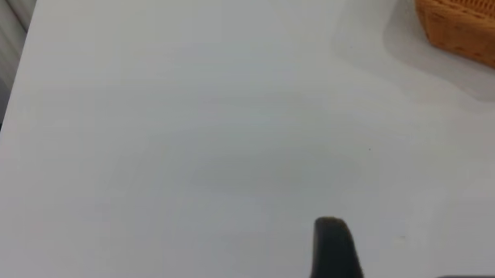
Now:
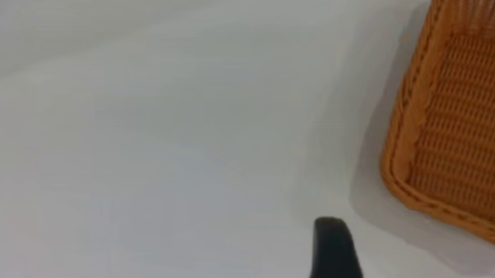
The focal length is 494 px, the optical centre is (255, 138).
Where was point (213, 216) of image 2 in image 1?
[262, 49]
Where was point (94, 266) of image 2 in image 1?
[158, 78]
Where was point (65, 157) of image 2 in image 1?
[139, 0]
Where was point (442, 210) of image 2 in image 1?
[467, 20]
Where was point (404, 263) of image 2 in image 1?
[430, 92]
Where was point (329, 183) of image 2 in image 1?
[367, 29]
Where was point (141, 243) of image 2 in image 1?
[199, 65]
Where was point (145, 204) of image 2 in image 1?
[204, 37]
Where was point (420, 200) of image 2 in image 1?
[447, 13]
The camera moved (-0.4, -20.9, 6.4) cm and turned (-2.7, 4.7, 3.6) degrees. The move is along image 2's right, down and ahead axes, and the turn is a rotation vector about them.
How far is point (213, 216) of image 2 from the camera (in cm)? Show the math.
Match in image 1: (262, 49)
Lens distortion: small
Corrected for the turn = (262, 49) rotated by (2.7, -4.7, -3.6) degrees = (215, 25)
Disparity in y = 25 − 216 = -191 px
Pixels from centre = 25 − 138 = -113 px
Depth = (focal length × move down − pixels from centre × move ahead) / disparity = (494 × (-20.9) − (-113) × 6.4) / (-191) = (-10324.6 − (-723.2)) / (-191) = -9601.4 / (-191) = 50.3 cm
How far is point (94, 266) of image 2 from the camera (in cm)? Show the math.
Match in image 1: (158, 78)
Lens distortion: small
Corrected for the turn = (158, 78) rotated by (2.7, -4.7, -3.6) degrees = (110, 60)
Disparity in y = 60 − 266 = -206 px
Pixels from centre = 60 − 138 = -78 px
Depth = (focal length × move down − pixels from centre × move ahead) / disparity = (494 × (-20.9) − (-78) × 6.4) / (-206) = (-10324.6 − (-499.2)) / (-206) = -9825.4 / (-206) = 47.7 cm
